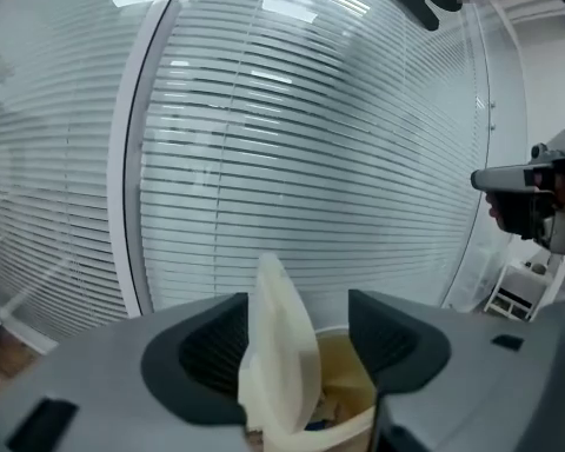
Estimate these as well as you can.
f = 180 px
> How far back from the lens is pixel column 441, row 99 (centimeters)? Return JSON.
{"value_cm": 26.3}
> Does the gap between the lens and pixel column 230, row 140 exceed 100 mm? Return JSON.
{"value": true}
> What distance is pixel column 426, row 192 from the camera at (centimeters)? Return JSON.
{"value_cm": 32.7}
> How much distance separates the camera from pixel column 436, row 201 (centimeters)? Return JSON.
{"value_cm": 34.7}
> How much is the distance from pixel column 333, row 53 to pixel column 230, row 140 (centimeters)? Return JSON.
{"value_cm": 21.2}
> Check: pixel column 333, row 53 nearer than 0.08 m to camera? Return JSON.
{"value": false}
